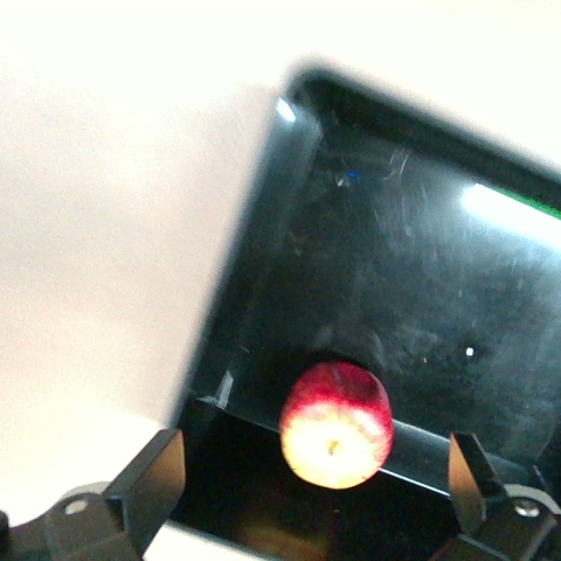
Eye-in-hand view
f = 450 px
> with the box near <354, 268> as reference, is the apple up or down in the image
Options: up | down
down
> Hey, if I nudge the gripper 23cm forward, are the fingertips going to end up short of the box near <354, 268>?
Options: No | Yes
No
> Which way — right or left — should the gripper move to back off from the box near <354, 268>?
Options: right | left
left
